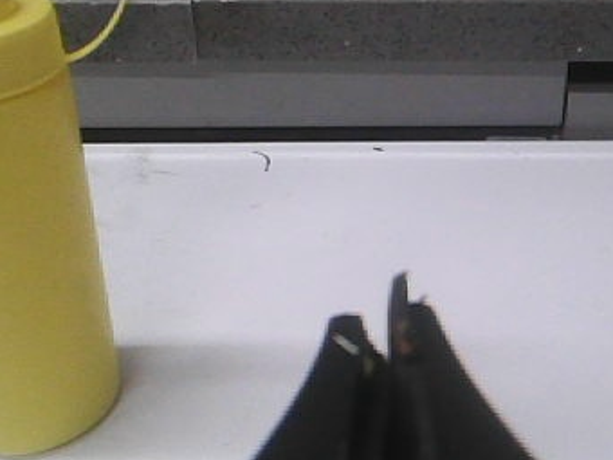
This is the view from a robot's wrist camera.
### camera to the spot at pixel (359, 188) distance pls
51.7 cm

### camera to the spot at pixel (592, 210) distance pls
48.7 cm

### camera to the spot at pixel (464, 51) distance pls
52.0 cm

### camera to the spot at pixel (312, 446) distance pls
8.3 cm

### camera to the spot at pixel (503, 31) distance pls
51.1 cm

### camera to the spot at pixel (357, 421) distance pls
8.7 cm

### In this picture, how far from the camera is the spot at pixel (442, 172)?
53.0 cm

